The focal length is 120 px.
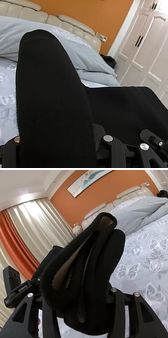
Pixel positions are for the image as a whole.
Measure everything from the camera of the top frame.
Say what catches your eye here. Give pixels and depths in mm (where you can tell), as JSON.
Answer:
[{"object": "grey duvet", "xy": [0, 38], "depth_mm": 557}, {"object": "headboard", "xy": [24, 9], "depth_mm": 1252}, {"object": "black pants", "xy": [52, 106]}]

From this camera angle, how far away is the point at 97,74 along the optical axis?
1158 millimetres

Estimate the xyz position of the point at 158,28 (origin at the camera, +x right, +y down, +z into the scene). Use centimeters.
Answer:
(124.2, -87.3, 157.6)

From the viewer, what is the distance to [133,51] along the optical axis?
6.600 feet

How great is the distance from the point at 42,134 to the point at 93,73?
107.7cm

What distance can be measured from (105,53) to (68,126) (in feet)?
7.82

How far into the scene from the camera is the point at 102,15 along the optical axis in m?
1.90

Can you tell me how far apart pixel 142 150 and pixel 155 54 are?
1921mm

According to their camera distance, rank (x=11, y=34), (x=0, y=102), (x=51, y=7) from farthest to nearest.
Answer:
(x=51, y=7), (x=11, y=34), (x=0, y=102)

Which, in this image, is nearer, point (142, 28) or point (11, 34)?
point (11, 34)

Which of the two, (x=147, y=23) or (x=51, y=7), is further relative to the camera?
(x=147, y=23)

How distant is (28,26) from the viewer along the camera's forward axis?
2.138 feet

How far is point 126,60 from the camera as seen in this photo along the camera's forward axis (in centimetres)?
213.6

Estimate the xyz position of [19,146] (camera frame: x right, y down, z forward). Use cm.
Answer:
(-4.1, 4.2, 6.7)

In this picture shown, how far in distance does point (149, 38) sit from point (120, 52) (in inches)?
27.86

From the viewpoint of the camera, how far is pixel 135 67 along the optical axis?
191.7cm

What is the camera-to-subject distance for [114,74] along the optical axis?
147.4cm

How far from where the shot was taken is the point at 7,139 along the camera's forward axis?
273 millimetres
